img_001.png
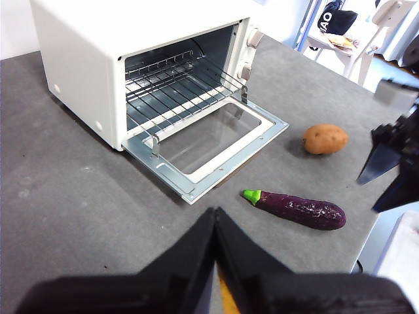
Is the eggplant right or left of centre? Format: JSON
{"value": "right"}

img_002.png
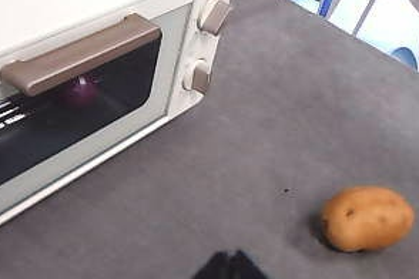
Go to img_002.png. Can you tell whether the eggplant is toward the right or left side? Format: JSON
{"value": "left"}

